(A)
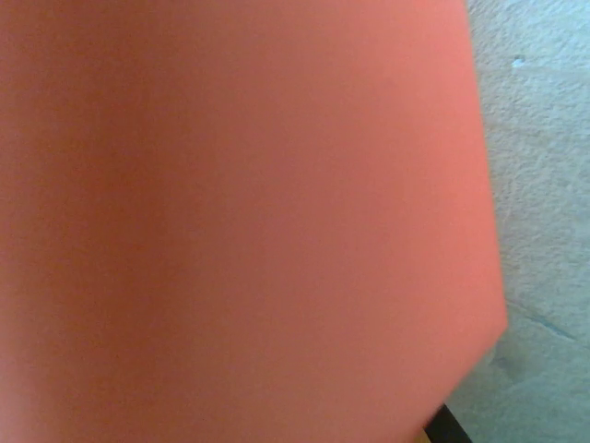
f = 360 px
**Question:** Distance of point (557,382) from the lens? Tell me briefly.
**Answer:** Depth: 6.1 cm.

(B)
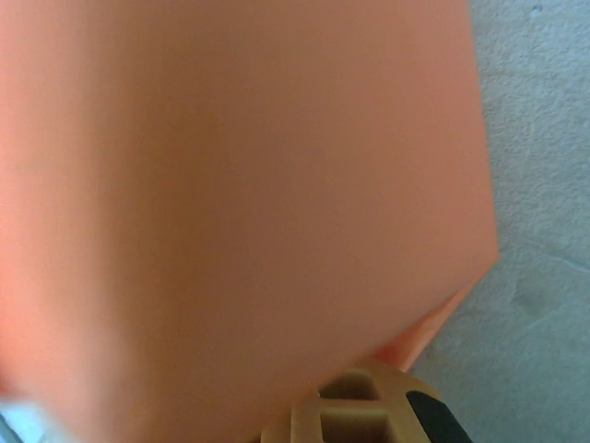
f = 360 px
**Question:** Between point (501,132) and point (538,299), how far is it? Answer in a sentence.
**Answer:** I'd say 3.2 cm.

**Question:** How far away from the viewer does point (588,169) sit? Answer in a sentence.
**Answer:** Point (588,169) sits about 6.0 cm away.

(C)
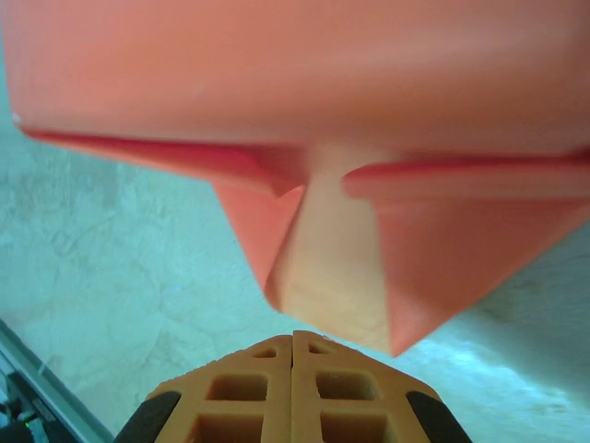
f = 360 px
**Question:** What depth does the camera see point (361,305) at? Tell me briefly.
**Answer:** About 12.5 cm.

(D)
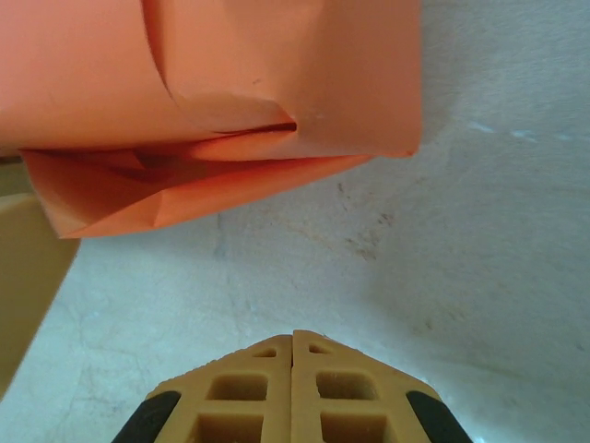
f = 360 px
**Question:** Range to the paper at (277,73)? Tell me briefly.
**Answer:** Maybe 5.8 cm.

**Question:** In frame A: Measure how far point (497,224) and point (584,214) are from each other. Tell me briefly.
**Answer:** Looks like 1.2 cm.

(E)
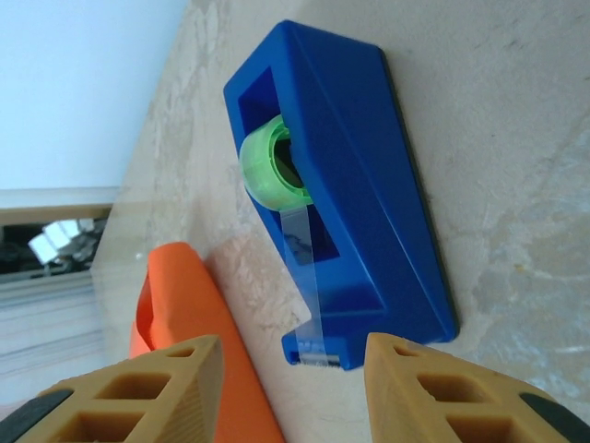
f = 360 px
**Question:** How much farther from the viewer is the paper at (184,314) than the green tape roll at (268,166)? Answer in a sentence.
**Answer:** It's 15.7 cm deeper.

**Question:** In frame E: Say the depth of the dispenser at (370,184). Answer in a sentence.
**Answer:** It's 15.5 cm away.

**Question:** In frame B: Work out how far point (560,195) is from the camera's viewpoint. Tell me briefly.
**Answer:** 6.3 cm.

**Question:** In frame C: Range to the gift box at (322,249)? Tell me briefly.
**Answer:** 13.1 cm, roughly.

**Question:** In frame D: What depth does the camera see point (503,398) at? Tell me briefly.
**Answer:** Roughly 9.5 cm from the viewpoint.

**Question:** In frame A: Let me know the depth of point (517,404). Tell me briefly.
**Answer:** Approximately 6.5 cm.

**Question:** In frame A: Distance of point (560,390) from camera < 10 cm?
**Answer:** yep

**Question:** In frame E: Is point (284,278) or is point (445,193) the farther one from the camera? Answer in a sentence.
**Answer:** My answer is point (284,278).

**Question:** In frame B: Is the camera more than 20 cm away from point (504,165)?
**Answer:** nope

